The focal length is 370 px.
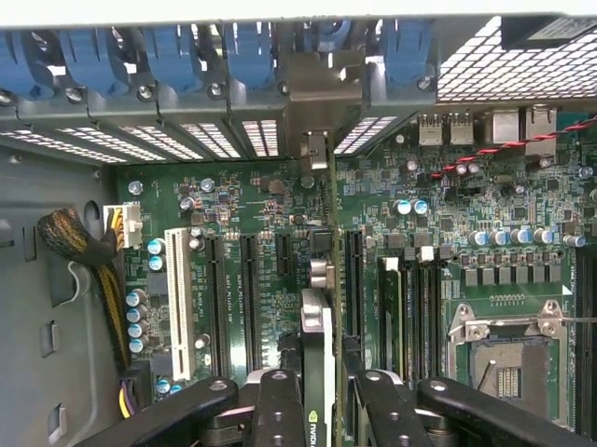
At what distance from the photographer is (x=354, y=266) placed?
21.7cm

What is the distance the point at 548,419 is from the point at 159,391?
240 millimetres

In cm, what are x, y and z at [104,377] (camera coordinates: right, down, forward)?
(-10.7, 8.3, 20.1)

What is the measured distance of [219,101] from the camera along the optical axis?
0.107 meters

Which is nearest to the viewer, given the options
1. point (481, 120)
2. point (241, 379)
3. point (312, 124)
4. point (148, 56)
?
point (148, 56)

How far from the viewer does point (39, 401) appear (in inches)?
5.94

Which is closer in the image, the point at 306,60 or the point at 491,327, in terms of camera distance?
the point at 306,60

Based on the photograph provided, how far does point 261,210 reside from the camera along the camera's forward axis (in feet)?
0.713

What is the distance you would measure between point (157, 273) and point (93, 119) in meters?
0.119

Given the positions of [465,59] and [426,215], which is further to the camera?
[426,215]

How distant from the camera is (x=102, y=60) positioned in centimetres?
9.2

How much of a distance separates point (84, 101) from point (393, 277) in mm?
161

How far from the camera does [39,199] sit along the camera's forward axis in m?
0.155

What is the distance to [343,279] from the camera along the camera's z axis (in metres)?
0.219

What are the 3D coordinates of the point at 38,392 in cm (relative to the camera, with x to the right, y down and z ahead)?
(-10.7, 6.8, 15.0)

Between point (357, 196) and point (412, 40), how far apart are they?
129 mm

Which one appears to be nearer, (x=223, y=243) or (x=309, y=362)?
(x=309, y=362)

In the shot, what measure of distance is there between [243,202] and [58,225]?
0.317 feet

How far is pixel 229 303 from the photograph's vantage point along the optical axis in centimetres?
21.9

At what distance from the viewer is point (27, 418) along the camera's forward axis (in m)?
0.144

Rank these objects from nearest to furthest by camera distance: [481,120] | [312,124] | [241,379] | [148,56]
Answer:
[148,56] < [312,124] < [481,120] < [241,379]

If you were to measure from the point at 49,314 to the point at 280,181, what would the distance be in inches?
5.18

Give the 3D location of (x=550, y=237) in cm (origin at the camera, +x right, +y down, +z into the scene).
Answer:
(15.1, 0.6, 21.6)
